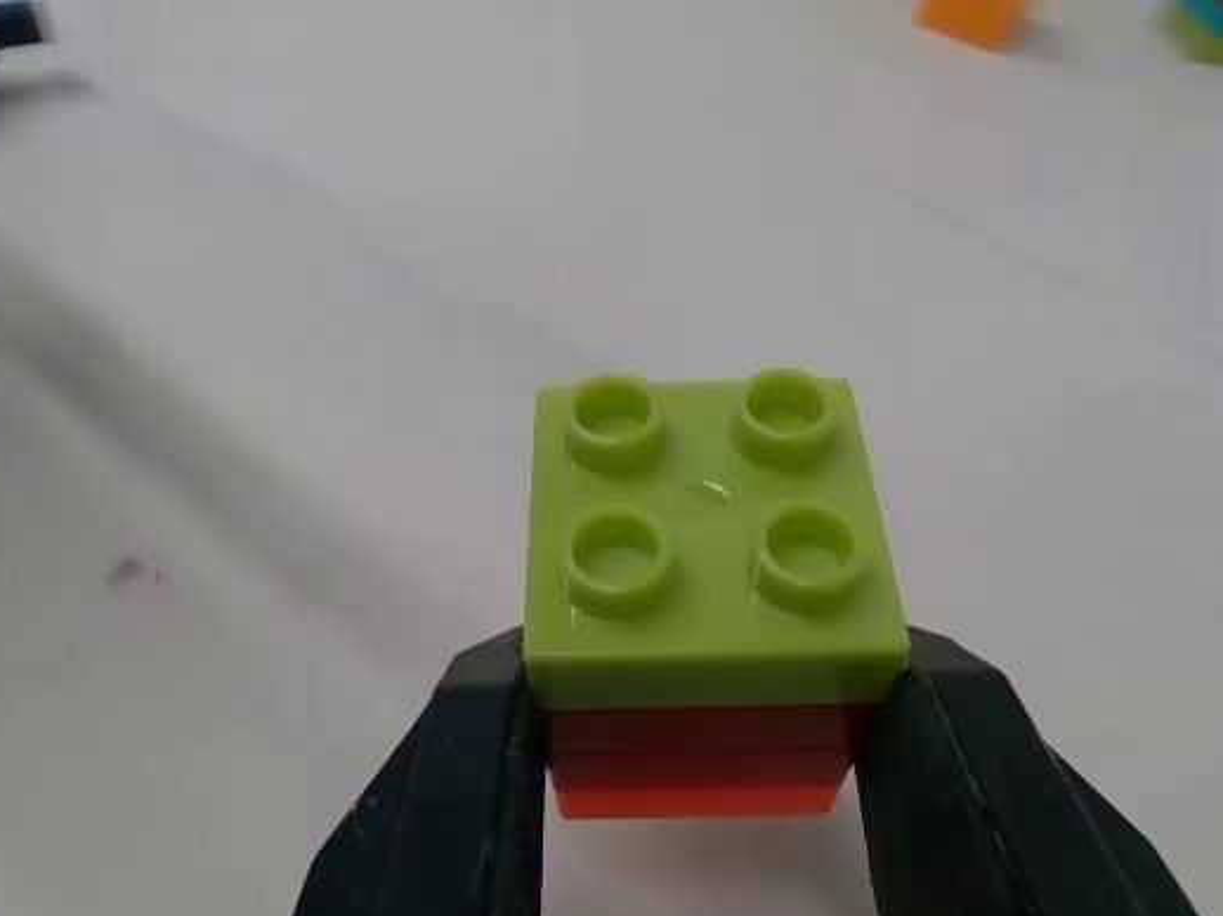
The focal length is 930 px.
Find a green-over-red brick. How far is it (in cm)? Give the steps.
Position in the image: (718, 546)
Edge pixels: (527, 602), (897, 586)
Apparent span = sqrt((897 - 527)**2 + (602 - 586)**2) = 370 px
True span ~ 3.2 cm
Distance = focal length * true span / apparent span = 930 * 3.2 / 370 = 8.0 cm
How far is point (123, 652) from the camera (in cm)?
15.2
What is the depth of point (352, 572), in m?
0.167
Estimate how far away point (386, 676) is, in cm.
15.3
